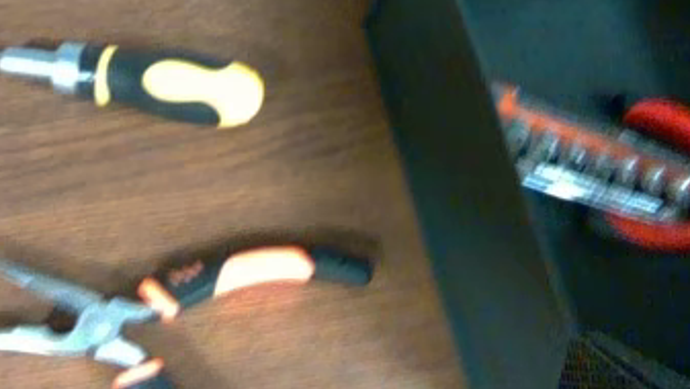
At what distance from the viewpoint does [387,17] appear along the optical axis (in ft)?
0.95

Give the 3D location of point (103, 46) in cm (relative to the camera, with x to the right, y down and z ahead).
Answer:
(-10.9, -6.7, 28.4)

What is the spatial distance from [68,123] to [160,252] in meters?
0.07

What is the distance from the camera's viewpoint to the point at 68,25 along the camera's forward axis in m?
0.28

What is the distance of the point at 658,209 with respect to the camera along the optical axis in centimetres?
30.8

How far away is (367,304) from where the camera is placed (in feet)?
0.92

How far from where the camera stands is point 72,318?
0.25 m

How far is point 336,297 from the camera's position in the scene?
0.917 feet

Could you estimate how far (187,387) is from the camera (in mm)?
256

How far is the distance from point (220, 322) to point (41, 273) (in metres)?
0.07

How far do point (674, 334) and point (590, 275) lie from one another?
0.136 feet

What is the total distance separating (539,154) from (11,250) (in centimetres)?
22.4

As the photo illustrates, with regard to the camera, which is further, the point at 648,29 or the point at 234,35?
the point at 648,29

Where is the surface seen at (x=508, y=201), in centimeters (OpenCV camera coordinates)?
(5.3, 0.2, 22.9)

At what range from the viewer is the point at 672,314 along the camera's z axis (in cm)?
30.9

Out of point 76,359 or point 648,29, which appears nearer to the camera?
point 76,359

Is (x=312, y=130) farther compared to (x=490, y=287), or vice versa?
(x=312, y=130)

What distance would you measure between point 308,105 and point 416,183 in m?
0.06

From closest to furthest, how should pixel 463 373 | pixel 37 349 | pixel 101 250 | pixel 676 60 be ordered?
pixel 37 349
pixel 101 250
pixel 463 373
pixel 676 60

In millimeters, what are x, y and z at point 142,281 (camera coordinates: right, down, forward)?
(-82, 35, 262)

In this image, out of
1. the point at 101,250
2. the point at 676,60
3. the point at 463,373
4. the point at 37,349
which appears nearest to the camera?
the point at 37,349

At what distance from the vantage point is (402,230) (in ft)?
0.96
